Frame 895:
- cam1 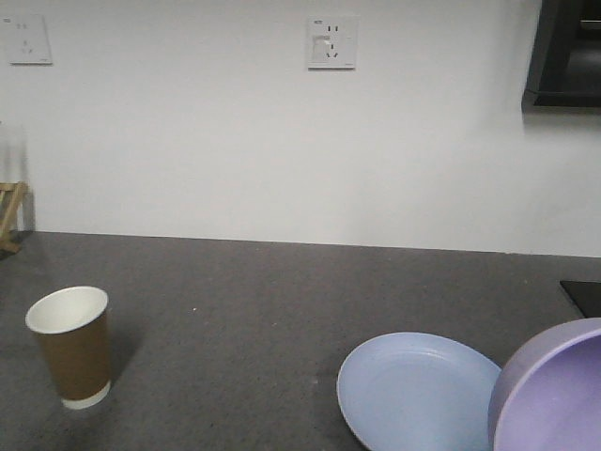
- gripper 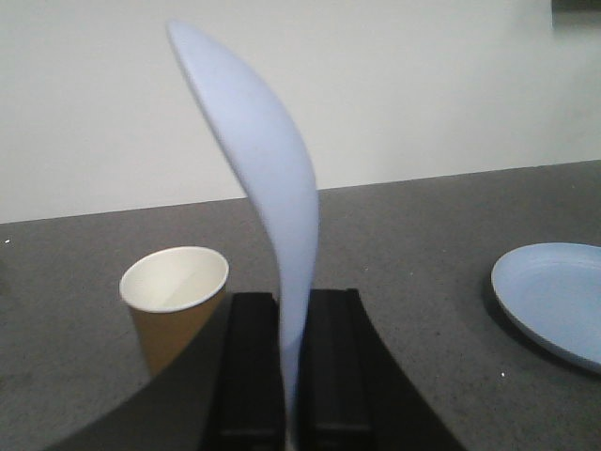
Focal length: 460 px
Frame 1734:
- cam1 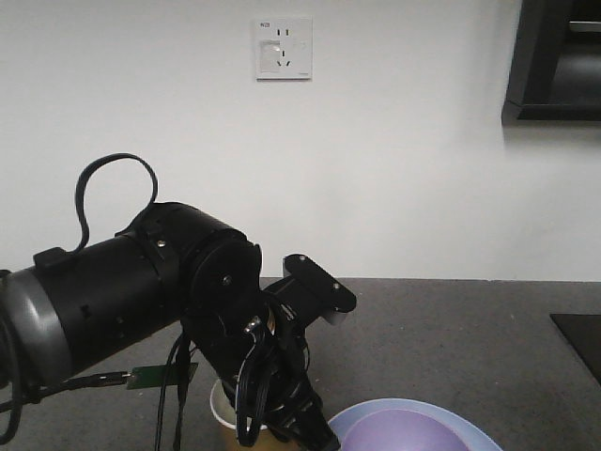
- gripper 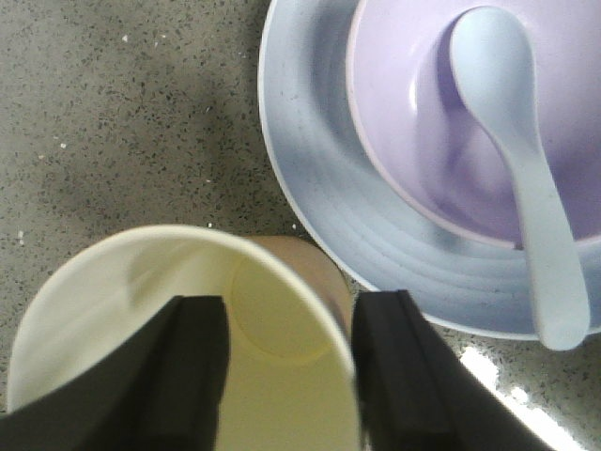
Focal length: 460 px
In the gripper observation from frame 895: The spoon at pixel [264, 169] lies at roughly 3 inches from the camera.
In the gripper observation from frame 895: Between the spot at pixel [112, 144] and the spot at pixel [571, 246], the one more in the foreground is the spot at pixel [571, 246].
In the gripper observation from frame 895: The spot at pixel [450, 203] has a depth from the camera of 31 inches.
